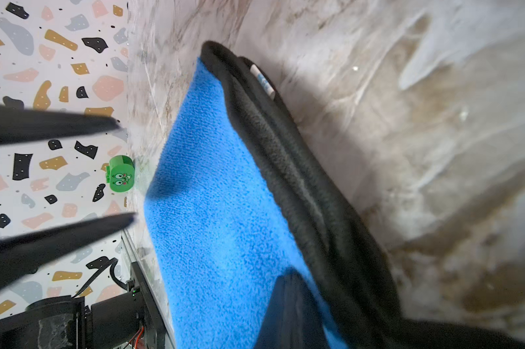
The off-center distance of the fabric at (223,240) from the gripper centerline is 0.04 meters left.
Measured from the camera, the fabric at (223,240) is 0.12 meters away.
